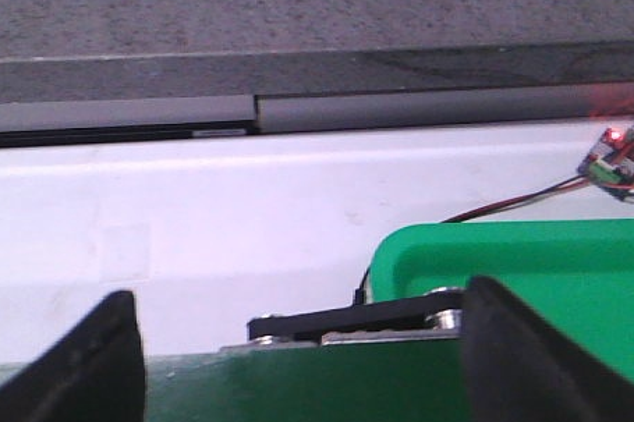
lateral correction for the small sensor board @ <616, 160> - 22 cm to the right
end effector lateral offset to the green tray @ <578, 291> - 17 cm to the right
the green tray @ <578, 291> along-axis offset from the fingertips - 26 cm
